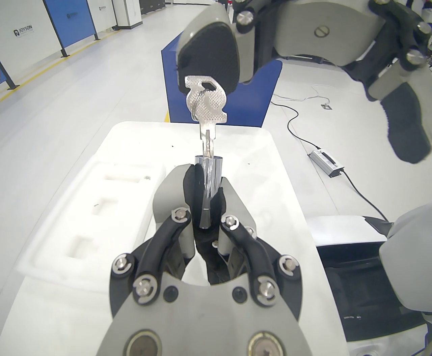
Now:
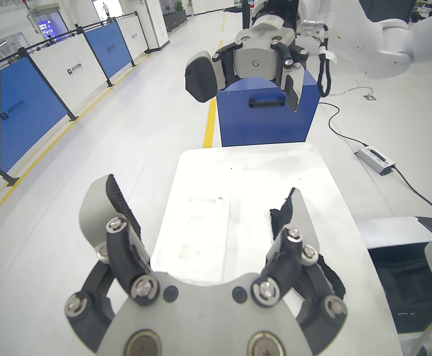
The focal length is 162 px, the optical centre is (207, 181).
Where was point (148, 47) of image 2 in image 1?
[117, 23]
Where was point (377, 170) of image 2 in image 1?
[327, 172]
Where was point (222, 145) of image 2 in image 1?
[171, 122]
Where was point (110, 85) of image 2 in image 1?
[64, 55]
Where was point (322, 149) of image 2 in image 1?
[279, 148]
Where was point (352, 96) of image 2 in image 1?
[311, 104]
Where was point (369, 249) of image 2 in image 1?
[317, 246]
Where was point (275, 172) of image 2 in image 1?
[223, 154]
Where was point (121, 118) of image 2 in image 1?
[69, 92]
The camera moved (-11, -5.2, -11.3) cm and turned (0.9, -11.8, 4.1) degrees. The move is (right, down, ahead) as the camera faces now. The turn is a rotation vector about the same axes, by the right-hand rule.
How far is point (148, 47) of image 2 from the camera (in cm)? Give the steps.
In image 1: (117, 23)
Lens distortion: too large to triangulate
Depth ≈ 519.3 cm
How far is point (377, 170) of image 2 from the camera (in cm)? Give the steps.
In image 1: (327, 172)
Lens distortion: too large to triangulate
Depth ≈ 120.8 cm
